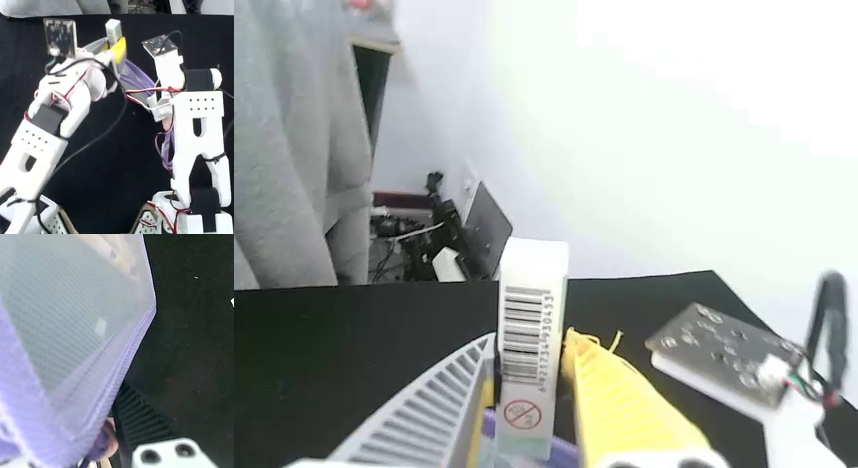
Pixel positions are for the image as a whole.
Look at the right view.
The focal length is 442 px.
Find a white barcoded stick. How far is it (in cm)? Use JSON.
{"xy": [532, 321], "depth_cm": 13.4}
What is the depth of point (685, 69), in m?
0.790
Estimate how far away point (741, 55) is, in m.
0.702
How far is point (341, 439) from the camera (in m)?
0.324
